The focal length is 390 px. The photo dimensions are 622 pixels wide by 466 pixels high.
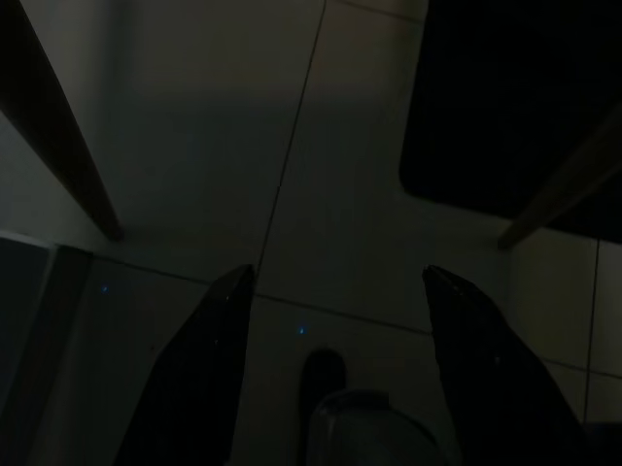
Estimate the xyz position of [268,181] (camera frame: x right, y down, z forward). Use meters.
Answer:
(-0.075, -0.090, 0.681)

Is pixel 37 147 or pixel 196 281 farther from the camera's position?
pixel 196 281

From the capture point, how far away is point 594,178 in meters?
0.426

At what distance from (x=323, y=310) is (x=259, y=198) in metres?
0.219

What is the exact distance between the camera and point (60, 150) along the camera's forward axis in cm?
37.1

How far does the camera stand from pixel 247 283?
100 millimetres

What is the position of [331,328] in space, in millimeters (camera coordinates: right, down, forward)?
(33, 157, 641)

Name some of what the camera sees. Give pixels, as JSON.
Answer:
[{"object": "floor tiles", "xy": [321, 175]}]

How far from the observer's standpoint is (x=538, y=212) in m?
0.550

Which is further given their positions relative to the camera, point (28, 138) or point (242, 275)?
point (28, 138)

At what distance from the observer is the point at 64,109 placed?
0.348 metres

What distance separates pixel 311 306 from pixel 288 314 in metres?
0.040

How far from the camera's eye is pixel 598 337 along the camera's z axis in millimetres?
670

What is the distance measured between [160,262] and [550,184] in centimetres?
58.6

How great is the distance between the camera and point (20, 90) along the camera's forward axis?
11.54 inches

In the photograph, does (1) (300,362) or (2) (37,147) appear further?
(1) (300,362)

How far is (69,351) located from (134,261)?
17.0 centimetres

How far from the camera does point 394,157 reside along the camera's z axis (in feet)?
2.315
